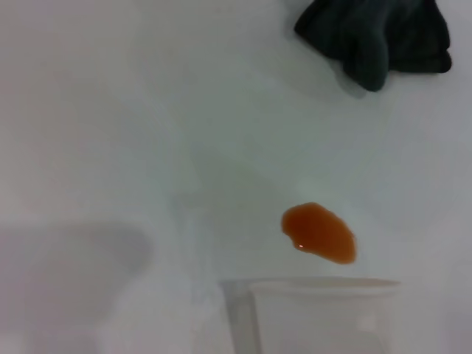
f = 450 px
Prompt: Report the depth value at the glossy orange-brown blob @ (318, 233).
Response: About 0.269 m.

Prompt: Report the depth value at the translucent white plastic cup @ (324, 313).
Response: About 0.255 m.

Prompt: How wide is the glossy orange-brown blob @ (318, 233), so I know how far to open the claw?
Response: Around 0.029 m, I'd say.

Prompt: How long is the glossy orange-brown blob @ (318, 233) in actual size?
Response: That's around 0.048 m.

